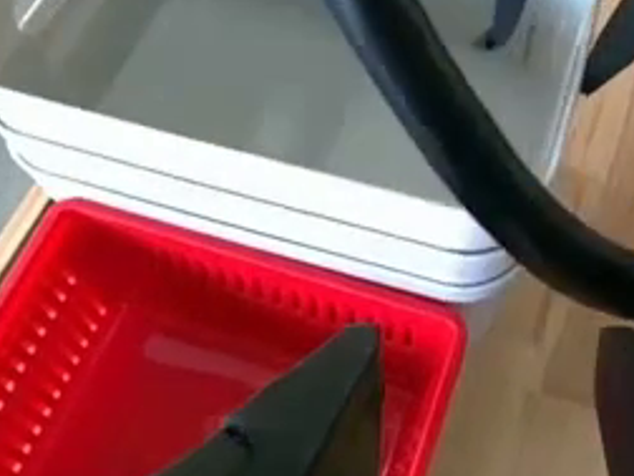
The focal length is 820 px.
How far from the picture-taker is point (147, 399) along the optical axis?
14.29 inches

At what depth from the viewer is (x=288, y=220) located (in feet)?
0.944

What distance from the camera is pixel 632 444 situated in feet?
0.289

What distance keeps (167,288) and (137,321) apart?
0.99 inches

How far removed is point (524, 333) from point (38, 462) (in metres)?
0.218

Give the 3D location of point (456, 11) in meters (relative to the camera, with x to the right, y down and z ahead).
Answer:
(0.067, -0.108, 0.380)

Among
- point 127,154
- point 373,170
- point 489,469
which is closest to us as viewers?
point 127,154

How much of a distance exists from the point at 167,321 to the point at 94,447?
6.1 centimetres

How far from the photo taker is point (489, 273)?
0.913 feet

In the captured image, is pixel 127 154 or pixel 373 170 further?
pixel 373 170

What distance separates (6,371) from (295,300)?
0.354 feet

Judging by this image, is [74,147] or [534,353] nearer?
[74,147]

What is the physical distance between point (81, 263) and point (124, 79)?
0.107 meters

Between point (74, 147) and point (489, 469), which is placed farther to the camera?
point (489, 469)

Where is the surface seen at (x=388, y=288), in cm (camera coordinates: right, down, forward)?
(2.7, 1.8, 30.0)

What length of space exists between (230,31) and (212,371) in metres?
0.169

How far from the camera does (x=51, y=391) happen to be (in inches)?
13.56

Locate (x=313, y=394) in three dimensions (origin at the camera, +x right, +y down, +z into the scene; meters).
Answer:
(0.000, 0.016, 0.084)

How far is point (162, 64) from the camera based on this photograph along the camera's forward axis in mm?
410

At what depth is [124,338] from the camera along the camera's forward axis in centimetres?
37.4

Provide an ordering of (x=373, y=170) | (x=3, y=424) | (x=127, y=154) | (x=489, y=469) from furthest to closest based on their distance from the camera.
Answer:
1. (x=373, y=170)
2. (x=489, y=469)
3. (x=3, y=424)
4. (x=127, y=154)

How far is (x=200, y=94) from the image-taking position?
0.407m

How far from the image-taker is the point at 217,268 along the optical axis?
33.2cm
